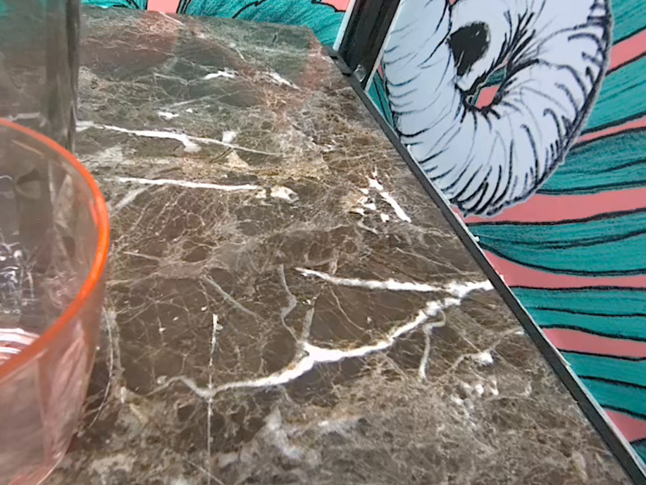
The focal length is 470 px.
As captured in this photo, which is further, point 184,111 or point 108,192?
point 184,111

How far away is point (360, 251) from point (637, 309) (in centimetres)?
16.2

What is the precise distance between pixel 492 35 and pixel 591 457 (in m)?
0.277

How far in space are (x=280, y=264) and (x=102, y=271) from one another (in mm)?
152

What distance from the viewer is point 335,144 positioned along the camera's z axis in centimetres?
34.0

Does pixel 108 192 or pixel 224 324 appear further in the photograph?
pixel 108 192

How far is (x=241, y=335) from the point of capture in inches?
8.28

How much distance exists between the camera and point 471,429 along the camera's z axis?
8.67 inches

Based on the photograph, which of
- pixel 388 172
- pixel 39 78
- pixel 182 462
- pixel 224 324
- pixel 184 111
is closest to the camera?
pixel 39 78

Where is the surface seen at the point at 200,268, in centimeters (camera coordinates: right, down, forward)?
(-6.1, 1.2, 22.7)

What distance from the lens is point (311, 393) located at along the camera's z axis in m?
0.203

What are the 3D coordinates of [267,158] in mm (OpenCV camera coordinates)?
(-38, -49, 303)

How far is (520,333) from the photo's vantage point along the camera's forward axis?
272 millimetres

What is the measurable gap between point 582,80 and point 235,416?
0.932 feet

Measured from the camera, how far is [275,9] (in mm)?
450

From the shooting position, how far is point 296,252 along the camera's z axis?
0.256 metres

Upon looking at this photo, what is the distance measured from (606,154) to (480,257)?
0.306 ft

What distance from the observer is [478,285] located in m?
0.287

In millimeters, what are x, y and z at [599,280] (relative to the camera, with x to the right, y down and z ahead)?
(165, 22, 321)

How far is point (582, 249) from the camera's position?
32.8cm

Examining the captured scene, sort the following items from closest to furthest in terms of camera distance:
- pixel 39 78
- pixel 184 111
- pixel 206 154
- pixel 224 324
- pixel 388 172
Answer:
pixel 39 78, pixel 224 324, pixel 206 154, pixel 184 111, pixel 388 172

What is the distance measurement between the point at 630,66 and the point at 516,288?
0.484 ft

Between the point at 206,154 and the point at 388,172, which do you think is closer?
the point at 206,154
